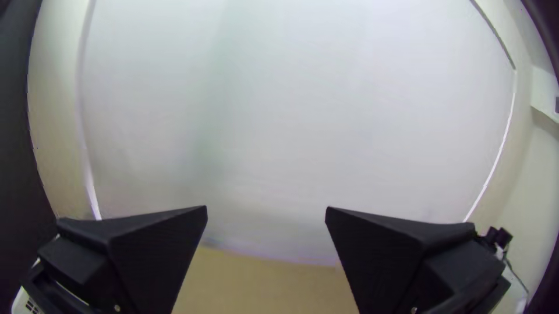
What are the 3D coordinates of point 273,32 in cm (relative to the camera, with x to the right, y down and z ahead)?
(1.9, -30.6, 40.8)

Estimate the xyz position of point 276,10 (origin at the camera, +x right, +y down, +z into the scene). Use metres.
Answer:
(0.027, -0.359, 0.382)

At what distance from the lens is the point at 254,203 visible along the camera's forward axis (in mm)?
635

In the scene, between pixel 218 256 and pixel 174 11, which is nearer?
pixel 174 11

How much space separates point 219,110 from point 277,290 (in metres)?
0.56

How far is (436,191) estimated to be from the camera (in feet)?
1.99

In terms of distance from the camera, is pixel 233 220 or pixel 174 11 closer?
pixel 174 11

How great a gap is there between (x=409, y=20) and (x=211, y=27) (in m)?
0.55

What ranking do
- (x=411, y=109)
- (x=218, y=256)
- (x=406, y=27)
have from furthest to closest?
(x=218, y=256) → (x=411, y=109) → (x=406, y=27)

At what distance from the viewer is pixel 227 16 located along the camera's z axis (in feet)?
1.27

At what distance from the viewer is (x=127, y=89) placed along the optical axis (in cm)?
45.1

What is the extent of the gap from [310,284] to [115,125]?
81.8cm

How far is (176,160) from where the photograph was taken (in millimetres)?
557

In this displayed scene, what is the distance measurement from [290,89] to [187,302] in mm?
633

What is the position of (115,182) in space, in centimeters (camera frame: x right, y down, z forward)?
(-55.2, 7.9, 58.8)

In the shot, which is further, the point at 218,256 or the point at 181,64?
the point at 218,256

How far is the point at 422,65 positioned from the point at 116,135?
0.97 meters

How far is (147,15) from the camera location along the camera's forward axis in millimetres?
363

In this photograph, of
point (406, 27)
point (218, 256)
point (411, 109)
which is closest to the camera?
point (406, 27)

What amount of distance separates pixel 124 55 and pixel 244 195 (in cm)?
56.8

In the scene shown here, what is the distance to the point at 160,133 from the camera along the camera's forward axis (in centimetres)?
51.7

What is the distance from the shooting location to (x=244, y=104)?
492 mm

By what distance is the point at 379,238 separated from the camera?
0.06m
